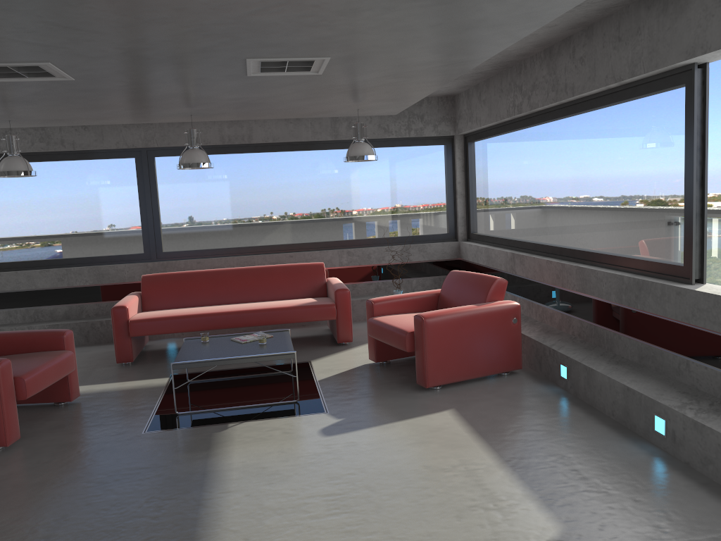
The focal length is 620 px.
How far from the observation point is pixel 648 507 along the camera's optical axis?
10.8ft

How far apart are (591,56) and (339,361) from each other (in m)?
3.71

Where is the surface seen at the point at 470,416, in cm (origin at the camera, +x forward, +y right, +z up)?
(472, 83, -111)

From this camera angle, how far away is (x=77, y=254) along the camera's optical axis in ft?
27.0

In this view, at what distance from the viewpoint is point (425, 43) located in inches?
156

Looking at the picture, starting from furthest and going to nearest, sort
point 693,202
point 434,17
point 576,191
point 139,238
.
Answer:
point 139,238 > point 576,191 > point 693,202 > point 434,17

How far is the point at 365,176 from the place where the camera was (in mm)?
8737

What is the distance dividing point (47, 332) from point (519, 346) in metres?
4.18

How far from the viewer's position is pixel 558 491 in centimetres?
351

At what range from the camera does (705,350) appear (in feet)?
13.4

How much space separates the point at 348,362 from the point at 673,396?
3.22m

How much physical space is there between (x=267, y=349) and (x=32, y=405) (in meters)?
2.19

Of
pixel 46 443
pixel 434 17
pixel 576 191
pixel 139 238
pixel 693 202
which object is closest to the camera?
pixel 434 17

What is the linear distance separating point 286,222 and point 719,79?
14.9 metres

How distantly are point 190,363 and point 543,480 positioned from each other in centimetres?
287

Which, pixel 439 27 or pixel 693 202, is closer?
pixel 439 27

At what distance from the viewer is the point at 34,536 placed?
332 cm

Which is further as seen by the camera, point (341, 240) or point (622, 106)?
point (341, 240)

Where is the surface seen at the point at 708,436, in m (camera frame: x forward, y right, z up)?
(3.55, 1.98, -0.94)

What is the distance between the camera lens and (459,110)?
851cm

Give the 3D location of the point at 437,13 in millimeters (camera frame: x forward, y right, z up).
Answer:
(3305, 408, 1362)

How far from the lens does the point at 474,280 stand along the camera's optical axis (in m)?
5.98
